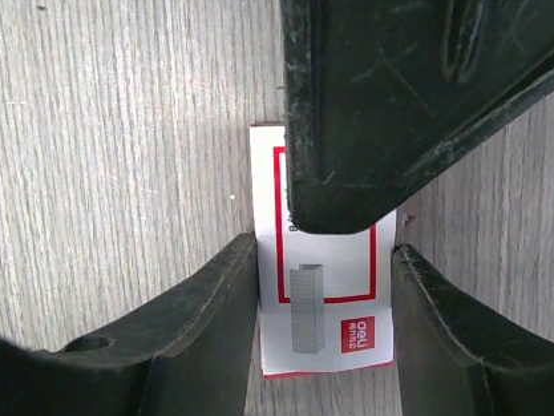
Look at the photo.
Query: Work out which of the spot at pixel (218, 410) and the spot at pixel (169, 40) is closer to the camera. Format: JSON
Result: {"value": "spot at pixel (218, 410)"}
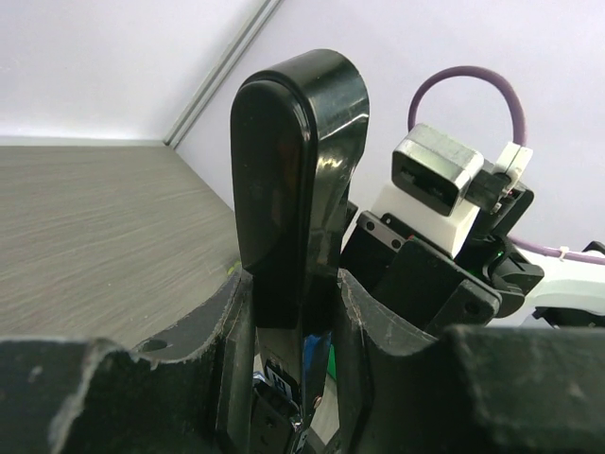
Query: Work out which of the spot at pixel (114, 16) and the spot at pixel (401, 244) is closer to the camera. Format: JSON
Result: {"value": "spot at pixel (401, 244)"}
